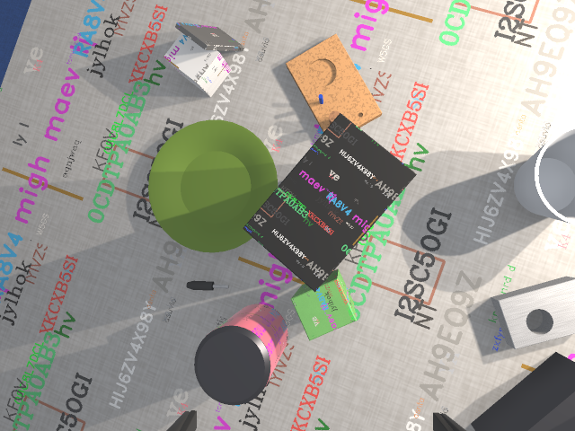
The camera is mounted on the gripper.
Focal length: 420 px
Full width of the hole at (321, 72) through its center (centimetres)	3
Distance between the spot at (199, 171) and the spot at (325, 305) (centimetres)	22
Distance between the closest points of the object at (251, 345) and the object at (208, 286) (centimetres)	3
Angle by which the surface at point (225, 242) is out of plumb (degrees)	69
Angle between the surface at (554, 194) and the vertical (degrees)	90
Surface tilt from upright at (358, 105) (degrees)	90
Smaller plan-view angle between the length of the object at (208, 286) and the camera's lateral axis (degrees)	1
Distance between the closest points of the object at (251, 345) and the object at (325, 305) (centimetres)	3
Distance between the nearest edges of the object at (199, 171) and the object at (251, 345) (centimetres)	6
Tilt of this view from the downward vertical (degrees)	8
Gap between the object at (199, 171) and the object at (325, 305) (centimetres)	7
